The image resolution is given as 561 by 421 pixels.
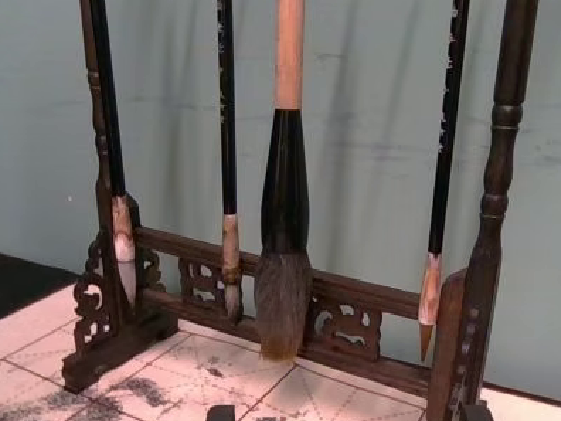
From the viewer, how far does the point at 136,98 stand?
490 millimetres

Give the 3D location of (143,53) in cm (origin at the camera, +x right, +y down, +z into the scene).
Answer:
(-11.1, -12.8, 47.3)

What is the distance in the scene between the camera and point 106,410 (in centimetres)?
36.5

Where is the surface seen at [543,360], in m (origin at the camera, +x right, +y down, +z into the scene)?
(0.182, 0.104, 0.367)

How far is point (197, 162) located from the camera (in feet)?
1.56

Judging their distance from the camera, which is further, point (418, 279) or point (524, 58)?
point (418, 279)

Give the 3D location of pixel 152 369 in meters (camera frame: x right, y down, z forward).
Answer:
(-0.094, 0.117, 0.410)

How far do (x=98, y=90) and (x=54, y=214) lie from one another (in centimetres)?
27.3

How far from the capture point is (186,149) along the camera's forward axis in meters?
0.48

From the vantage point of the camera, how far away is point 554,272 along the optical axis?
0.35 metres

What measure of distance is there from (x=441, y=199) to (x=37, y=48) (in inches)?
16.94

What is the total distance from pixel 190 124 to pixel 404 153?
18.3 centimetres

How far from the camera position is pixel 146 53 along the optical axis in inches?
18.57

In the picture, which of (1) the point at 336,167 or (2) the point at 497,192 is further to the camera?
(1) the point at 336,167

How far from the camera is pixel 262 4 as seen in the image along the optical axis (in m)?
0.41

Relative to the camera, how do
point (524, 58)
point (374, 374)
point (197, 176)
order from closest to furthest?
1. point (524, 58)
2. point (374, 374)
3. point (197, 176)

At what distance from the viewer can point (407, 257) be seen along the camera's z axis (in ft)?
1.31

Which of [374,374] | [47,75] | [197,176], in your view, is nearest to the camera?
[374,374]

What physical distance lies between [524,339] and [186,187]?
29.6 cm

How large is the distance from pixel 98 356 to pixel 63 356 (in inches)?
1.91

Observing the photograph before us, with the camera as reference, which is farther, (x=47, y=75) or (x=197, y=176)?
(x=47, y=75)

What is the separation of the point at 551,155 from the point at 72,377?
1.131 ft

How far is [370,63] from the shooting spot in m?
0.38
